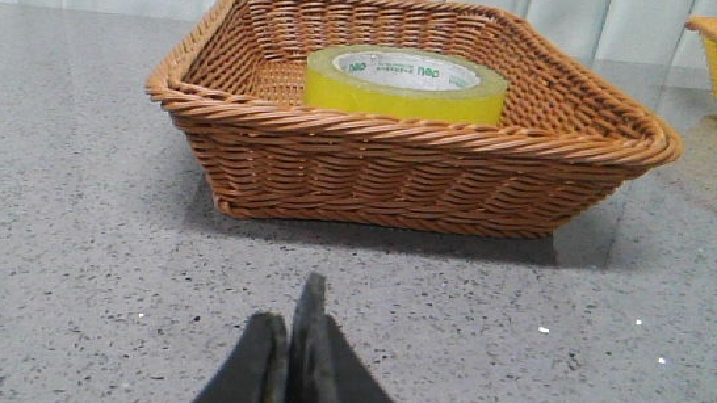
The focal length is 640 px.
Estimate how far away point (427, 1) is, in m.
0.565
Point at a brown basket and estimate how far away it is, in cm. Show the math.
Pixel: (402, 171)
Opposite edges: (149, 95), (676, 133)
Span in the image = sqrt((676 - 149)^2 + (133 - 95)^2) = 528 px
Actual span: about 23.2 cm
Distance = focal length * actual span / span in the image = 640 * 23.2 / 528 = 28.1 cm
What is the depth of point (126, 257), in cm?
28.0
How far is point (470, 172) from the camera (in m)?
0.281
